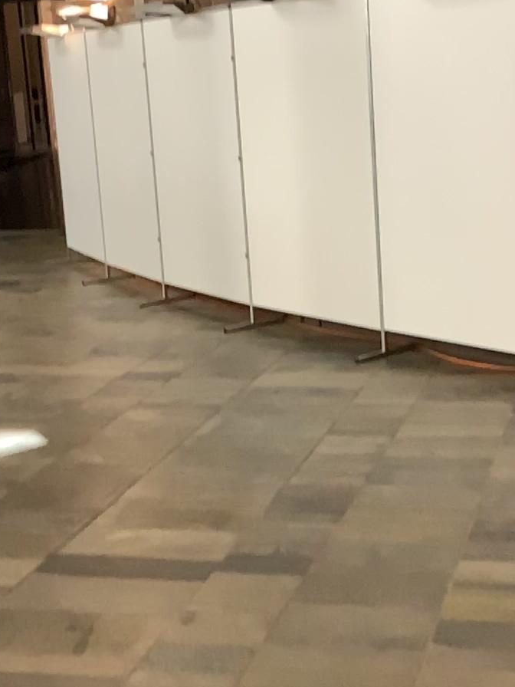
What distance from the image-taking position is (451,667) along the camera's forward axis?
3204 mm

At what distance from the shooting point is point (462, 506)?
4.29 metres

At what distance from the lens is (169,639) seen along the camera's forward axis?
3.49 meters

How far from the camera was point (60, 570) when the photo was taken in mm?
4023
